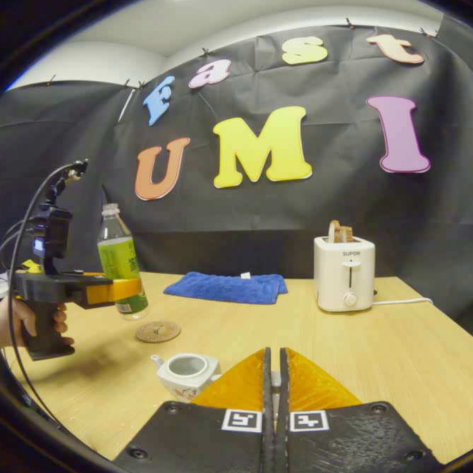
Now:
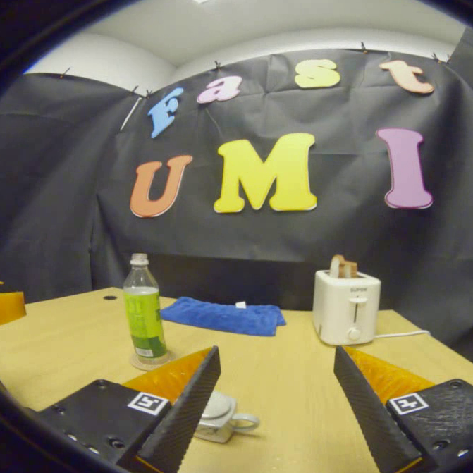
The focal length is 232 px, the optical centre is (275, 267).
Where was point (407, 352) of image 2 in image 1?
[404, 318]
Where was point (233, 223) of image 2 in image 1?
[233, 197]
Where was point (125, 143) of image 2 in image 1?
[124, 133]
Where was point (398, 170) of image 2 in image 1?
[392, 135]
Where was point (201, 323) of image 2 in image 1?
[205, 295]
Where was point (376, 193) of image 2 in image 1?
[371, 159]
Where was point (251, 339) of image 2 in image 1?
[251, 307]
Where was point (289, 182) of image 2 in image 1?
[283, 153]
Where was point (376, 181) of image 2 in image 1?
[370, 147]
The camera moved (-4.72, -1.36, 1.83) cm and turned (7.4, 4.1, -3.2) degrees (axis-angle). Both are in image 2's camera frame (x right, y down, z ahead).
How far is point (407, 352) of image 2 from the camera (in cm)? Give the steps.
In image 1: (404, 318)
Lens distortion: too large to triangulate
Depth ≈ 39.9 cm
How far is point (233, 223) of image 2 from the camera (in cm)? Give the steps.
In image 1: (233, 197)
Lens distortion: too large to triangulate
Depth ≈ 80.7 cm
